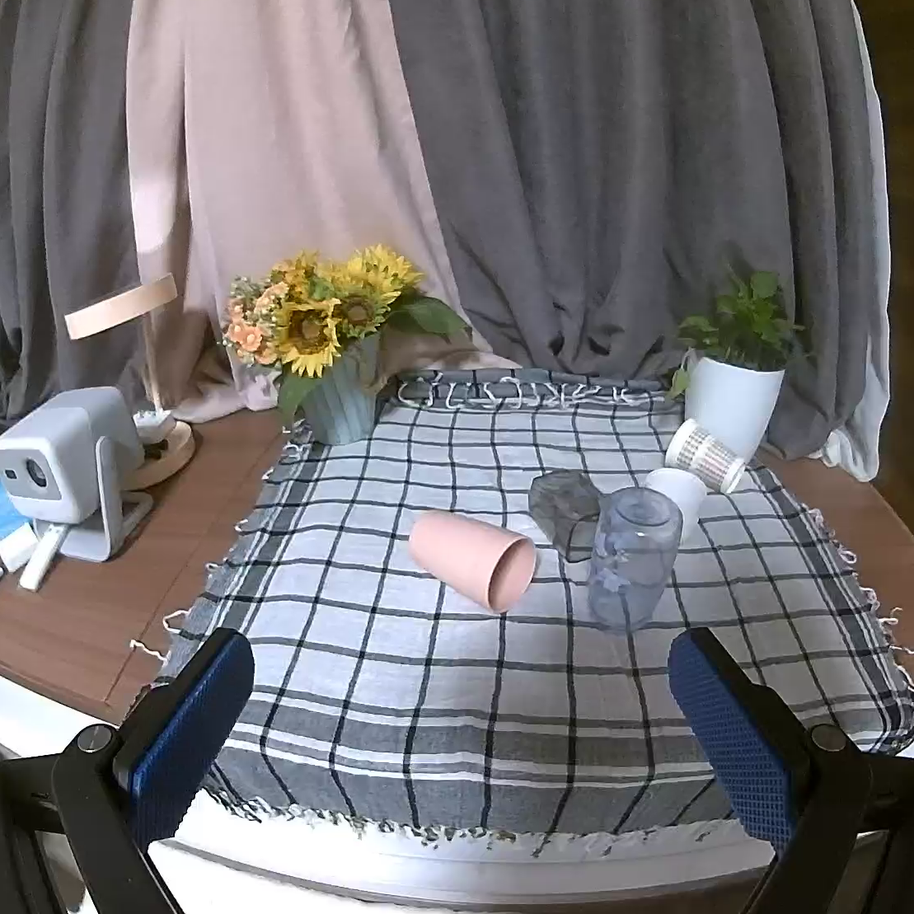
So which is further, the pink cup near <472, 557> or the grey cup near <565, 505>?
The grey cup
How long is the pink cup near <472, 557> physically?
4.9 in
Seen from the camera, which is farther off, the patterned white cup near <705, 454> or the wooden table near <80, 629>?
The patterned white cup
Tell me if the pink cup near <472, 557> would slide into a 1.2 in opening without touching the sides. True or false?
False
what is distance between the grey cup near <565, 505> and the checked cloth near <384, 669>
9.3 in
